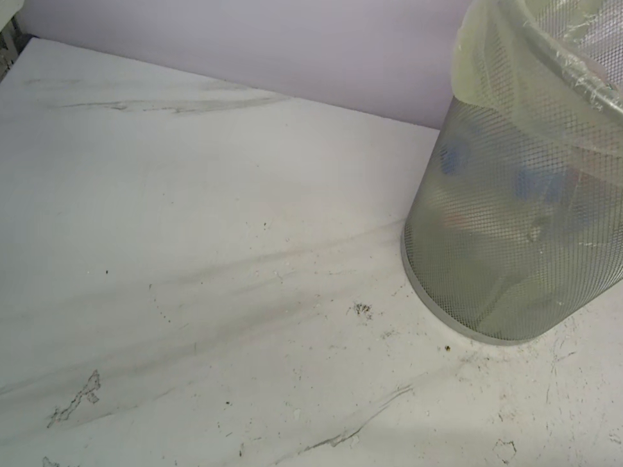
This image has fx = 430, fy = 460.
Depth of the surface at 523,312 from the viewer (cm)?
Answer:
38.6 centimetres
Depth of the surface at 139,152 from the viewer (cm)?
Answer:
53.7 centimetres
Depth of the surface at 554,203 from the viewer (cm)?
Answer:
28.8 centimetres
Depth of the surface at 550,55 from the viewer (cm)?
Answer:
23.9 centimetres
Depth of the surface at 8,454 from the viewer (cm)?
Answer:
34.9 centimetres
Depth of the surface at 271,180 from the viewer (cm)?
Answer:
54.2 centimetres
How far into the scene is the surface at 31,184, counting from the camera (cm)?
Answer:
49.3 centimetres
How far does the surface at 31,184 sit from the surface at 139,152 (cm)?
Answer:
10.3 centimetres
